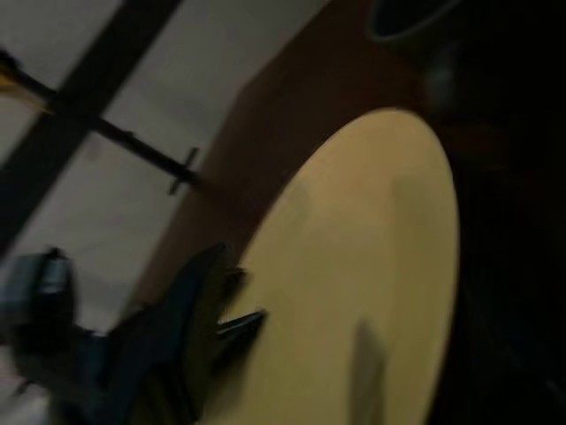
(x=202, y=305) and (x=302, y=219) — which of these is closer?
(x=202, y=305)

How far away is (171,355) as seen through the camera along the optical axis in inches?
2.51

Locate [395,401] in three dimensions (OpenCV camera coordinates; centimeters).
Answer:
(2.8, 4.9, 9.1)

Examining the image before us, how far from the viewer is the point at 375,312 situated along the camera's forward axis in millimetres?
144

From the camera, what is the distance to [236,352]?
0.711 ft

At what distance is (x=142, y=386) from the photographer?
6.0 cm

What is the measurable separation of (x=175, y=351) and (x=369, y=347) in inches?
3.68

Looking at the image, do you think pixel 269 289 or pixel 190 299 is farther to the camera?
pixel 269 289

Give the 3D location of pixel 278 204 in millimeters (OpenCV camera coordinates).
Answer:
(-5, -2, 280)

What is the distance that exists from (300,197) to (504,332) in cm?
19.0

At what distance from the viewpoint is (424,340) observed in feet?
0.289

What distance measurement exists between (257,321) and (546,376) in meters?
0.180

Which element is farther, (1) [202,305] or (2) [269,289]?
(2) [269,289]

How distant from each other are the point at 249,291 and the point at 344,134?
0.408 feet

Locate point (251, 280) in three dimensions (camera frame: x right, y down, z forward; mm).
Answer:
(-23, 53, 259)

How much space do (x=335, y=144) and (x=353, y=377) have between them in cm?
13.7

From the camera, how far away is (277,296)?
0.220 metres

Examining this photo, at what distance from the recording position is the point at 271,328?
0.671 ft

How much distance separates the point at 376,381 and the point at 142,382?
91 mm

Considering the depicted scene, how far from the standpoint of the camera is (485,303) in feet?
0.268

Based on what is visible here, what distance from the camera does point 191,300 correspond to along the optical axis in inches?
3.07
